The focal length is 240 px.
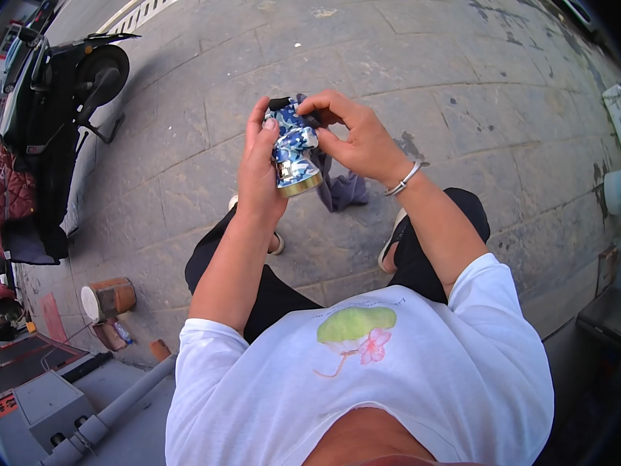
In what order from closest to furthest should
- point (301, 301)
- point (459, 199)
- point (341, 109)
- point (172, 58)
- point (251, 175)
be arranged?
1. point (341, 109)
2. point (251, 175)
3. point (459, 199)
4. point (301, 301)
5. point (172, 58)

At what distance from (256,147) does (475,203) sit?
0.374 meters

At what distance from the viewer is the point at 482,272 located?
247 mm

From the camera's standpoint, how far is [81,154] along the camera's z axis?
98.7 centimetres

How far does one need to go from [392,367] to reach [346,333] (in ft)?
0.279

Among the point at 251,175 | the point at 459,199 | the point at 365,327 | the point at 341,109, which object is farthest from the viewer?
the point at 459,199

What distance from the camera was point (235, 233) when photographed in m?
0.265

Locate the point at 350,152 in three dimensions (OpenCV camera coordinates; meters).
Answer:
(0.042, -0.082, 0.235)

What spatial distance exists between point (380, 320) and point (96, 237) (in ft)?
4.878

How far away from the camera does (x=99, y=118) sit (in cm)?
94.1

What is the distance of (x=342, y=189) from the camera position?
725mm

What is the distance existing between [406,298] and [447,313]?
9.2 centimetres

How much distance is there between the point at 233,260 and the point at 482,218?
0.412 metres

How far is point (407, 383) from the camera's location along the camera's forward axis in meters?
0.177

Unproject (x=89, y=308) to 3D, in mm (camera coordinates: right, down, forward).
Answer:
(-961, 335, 670)

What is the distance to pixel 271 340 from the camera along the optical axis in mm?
301

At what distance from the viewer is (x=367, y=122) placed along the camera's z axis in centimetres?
21.6

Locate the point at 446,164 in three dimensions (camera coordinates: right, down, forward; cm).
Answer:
(48.4, -23.8, 72.5)

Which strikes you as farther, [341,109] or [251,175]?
[251,175]

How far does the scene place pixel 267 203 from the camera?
0.253m

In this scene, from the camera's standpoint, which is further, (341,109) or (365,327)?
(365,327)

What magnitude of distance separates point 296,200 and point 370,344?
0.600m

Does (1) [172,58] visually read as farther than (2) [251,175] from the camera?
Yes
